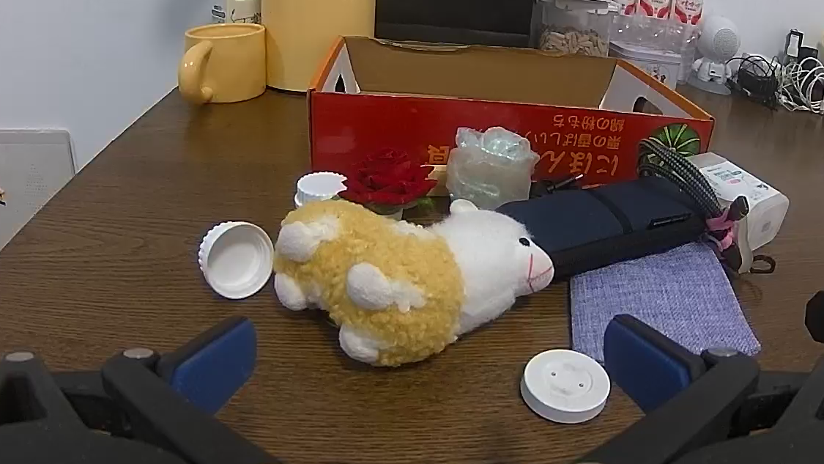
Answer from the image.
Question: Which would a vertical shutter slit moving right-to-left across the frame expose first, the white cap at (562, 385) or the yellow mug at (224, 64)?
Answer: the white cap

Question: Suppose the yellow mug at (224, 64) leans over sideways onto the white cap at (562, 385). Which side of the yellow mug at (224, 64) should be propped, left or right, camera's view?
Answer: right

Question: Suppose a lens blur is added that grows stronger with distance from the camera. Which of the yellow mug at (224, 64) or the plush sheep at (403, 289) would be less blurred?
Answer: the plush sheep

